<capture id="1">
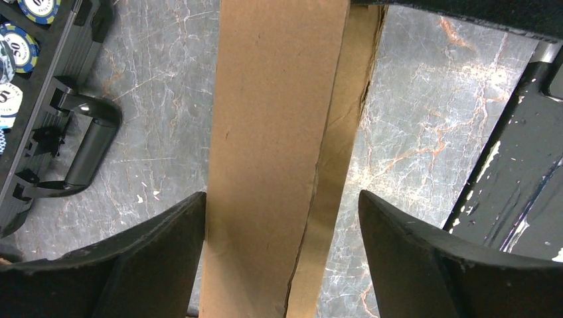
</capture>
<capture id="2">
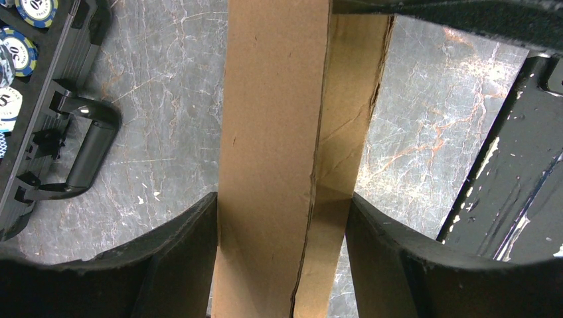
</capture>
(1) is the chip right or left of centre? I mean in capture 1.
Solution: Left
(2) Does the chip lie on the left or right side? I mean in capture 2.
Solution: Left
